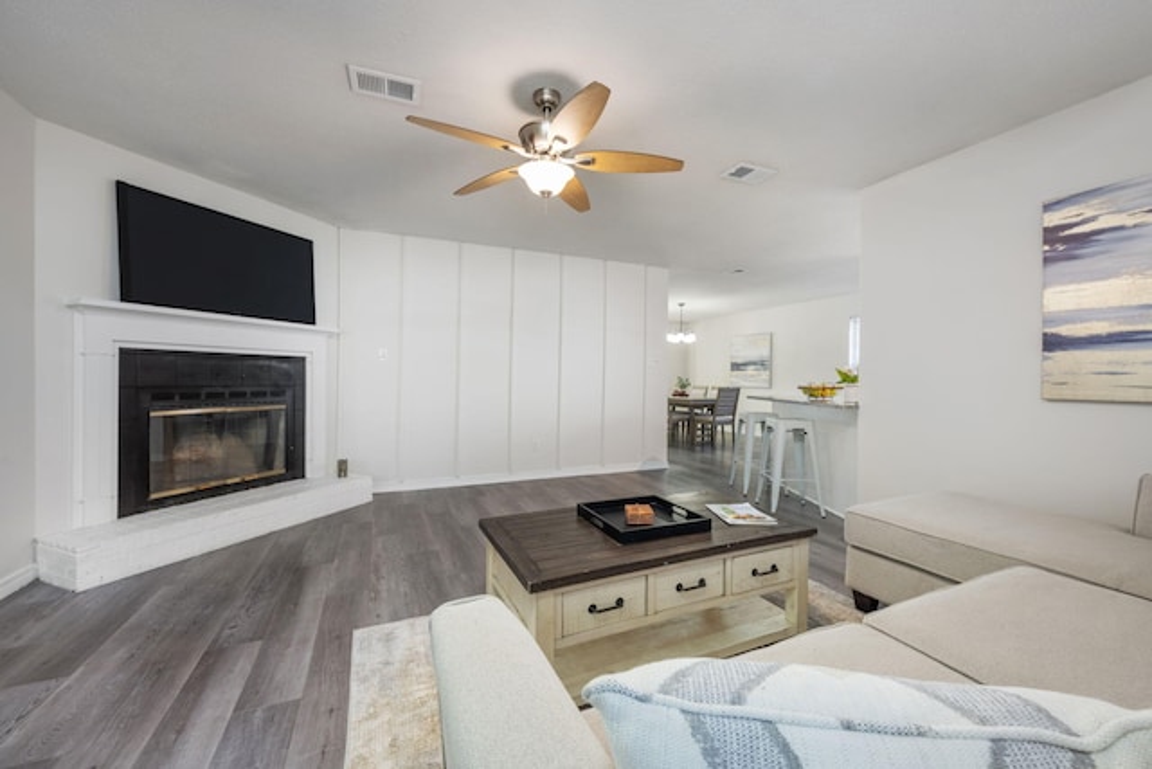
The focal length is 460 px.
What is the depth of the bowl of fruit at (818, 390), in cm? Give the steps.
Edge pixels: (798, 388), (843, 388)
Real span ≈ 40.4 cm
Span in the image = 843 - 798 = 45 px
Distance = focal length · real span / span in the image = 460 · 40.4 / 45 = 413.0 cm
